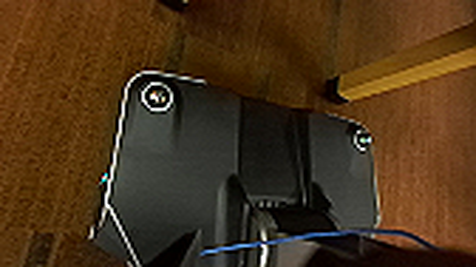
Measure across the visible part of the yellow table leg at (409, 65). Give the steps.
Real size ≈ 10.0 cm
Edges: (404, 52), (415, 81)
Size in the image = √((415 - 404)² + (81 - 52)²) = 31 px
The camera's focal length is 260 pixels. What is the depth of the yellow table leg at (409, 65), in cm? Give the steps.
Depth = focal length × real size / size in the image = 260 × 10.0 / 31 = 83.9 cm
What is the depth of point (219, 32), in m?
0.88
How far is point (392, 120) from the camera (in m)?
1.26
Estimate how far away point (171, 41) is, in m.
0.80
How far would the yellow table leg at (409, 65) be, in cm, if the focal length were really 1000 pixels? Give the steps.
Depth = focal length × real size / size in the image = 1000 × 10.0 / 31 = 322.6 cm
